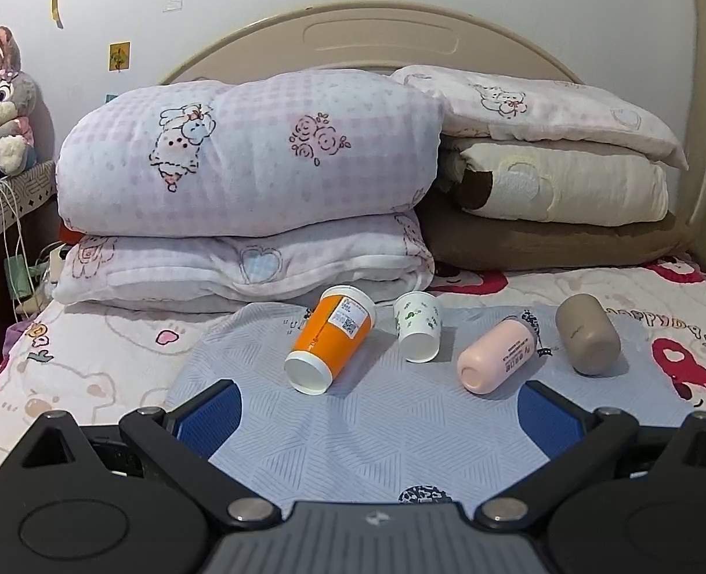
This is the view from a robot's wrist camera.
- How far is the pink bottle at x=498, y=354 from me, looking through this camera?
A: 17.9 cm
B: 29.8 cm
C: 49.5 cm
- C: 49.5 cm
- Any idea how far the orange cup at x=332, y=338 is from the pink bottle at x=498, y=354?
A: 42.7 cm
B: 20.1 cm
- B: 20.1 cm
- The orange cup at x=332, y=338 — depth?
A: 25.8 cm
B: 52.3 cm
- B: 52.3 cm
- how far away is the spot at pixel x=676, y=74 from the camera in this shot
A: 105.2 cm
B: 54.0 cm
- A: 105.2 cm
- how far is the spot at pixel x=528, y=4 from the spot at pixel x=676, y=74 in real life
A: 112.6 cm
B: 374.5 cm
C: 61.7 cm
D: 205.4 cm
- C: 61.7 cm
